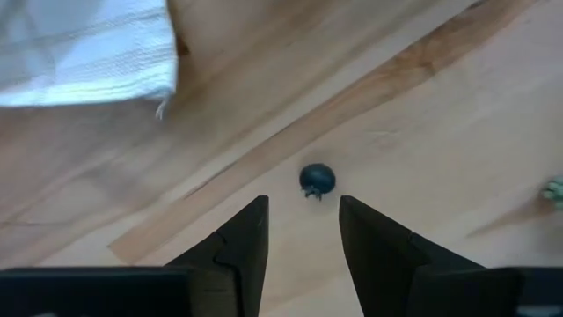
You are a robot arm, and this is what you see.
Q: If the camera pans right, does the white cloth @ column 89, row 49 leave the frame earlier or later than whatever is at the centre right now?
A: earlier
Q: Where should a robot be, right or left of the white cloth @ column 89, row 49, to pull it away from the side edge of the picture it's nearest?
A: right
